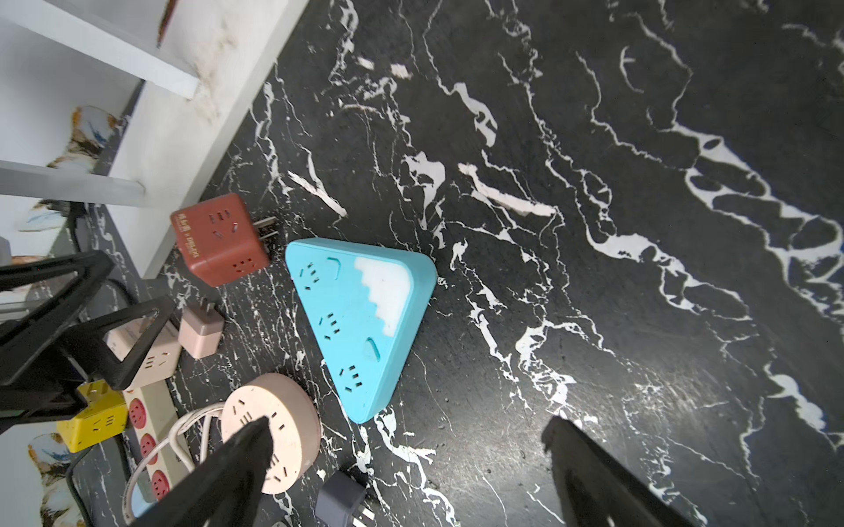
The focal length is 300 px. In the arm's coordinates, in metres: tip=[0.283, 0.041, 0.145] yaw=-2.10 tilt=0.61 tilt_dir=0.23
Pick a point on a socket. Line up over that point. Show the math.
Socket: pixel (365, 288)
Spot straight below the gripper: (492, 333)
Offset right in the picture ≈ -0.082 m
Offset up in the picture ≈ 0.031 m
Picture right, in the arm's axes = (cos(yaw), sin(yaw)) = (cos(-2.10), sin(-2.10)) = (-0.505, -0.863)
Picture up, in the arm's axes = (-sin(yaw), cos(yaw)) = (0.863, -0.505)
Move = offset right * picture right + offset up * picture up = -0.082 * (-0.505, -0.863) + 0.031 * (0.863, -0.505) = (0.068, 0.055) m
New position = tip + move = (0.283, 0.041) + (0.068, 0.055) = (0.351, 0.096) m
Distance to move = sqrt(0.068^2 + 0.055^2) = 0.087 m
Lined up already (within 0.02 m)? 0.087 >= 0.02, so no
